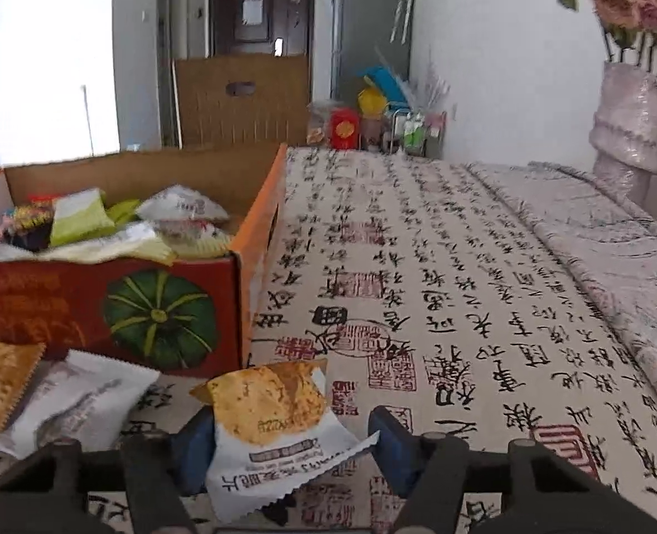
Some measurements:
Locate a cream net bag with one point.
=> No cream net bag visible
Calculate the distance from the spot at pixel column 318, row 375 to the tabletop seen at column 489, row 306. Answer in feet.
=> 0.6 feet
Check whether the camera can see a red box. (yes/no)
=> Yes
